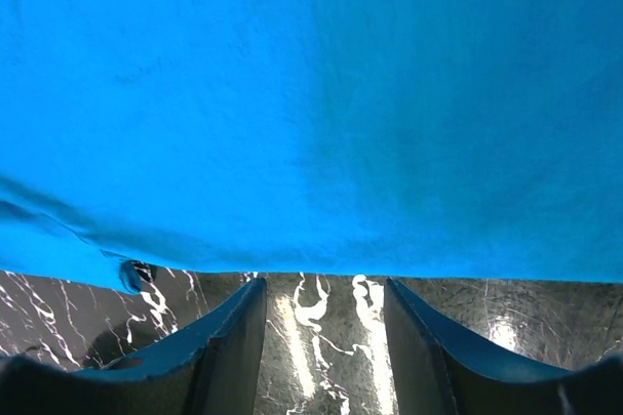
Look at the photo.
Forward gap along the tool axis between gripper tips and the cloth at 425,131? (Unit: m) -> Close to 0.05 m.
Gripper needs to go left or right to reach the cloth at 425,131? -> Right for the cloth at 425,131.
